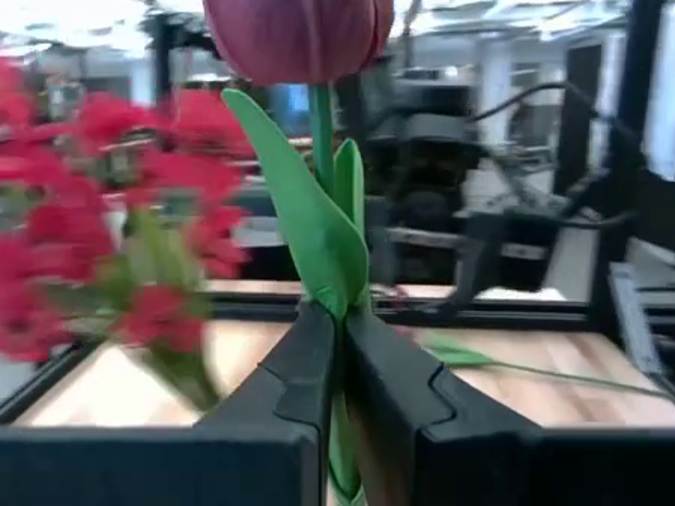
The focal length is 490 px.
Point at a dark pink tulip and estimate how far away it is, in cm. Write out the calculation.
Position in the image: (296, 18)
Edges: (208, 25), (391, 25)
Size in the image = 391 - 208 = 183 px
Physical size ≈ 3.7 cm
Distance from the camera = focal length * physical size / size in the image = 490 * 3.7 / 183 = 9.9 cm
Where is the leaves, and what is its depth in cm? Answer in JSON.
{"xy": [311, 221], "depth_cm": 10.4}
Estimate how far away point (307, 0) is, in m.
0.089
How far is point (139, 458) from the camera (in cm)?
3.5
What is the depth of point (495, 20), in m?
4.726
